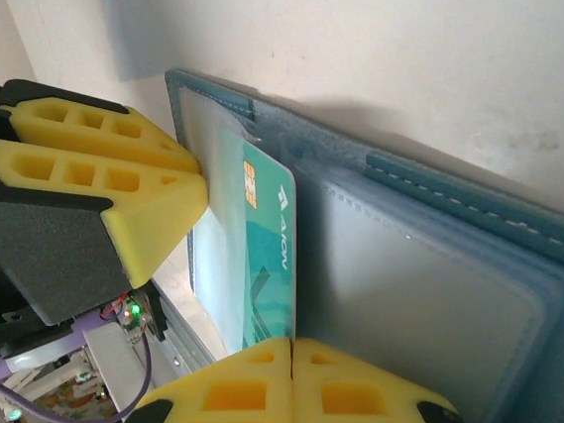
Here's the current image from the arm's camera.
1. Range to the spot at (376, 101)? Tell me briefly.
The spot at (376, 101) lies at roughly 7.3 centimetres from the camera.
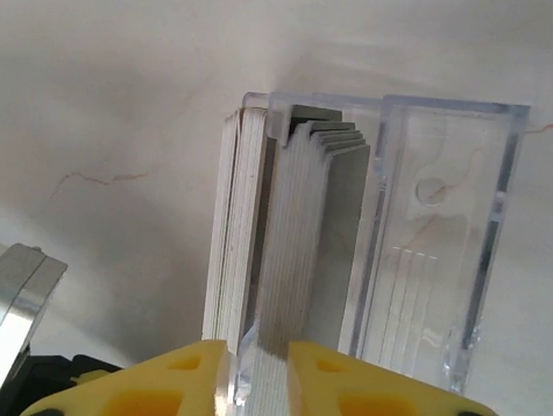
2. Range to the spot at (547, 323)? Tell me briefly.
The spot at (547, 323) lies at roughly 16.1 centimetres from the camera.
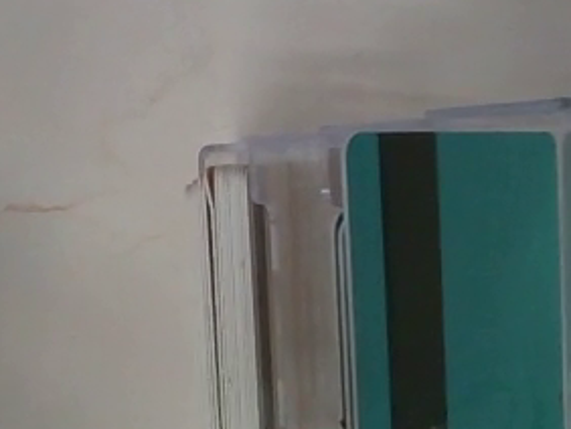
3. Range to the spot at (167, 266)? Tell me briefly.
The spot at (167, 266) lies at roughly 24.3 centimetres from the camera.
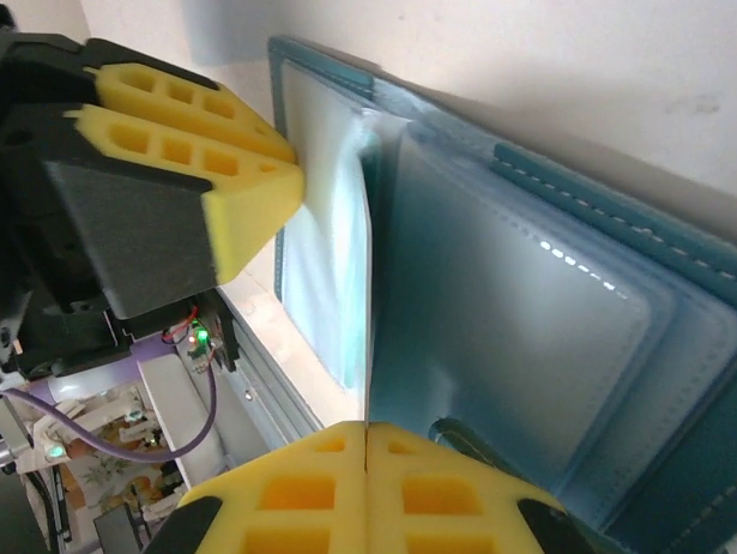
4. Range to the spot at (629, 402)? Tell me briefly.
The spot at (629, 402) lies at roughly 7.6 centimetres from the camera.
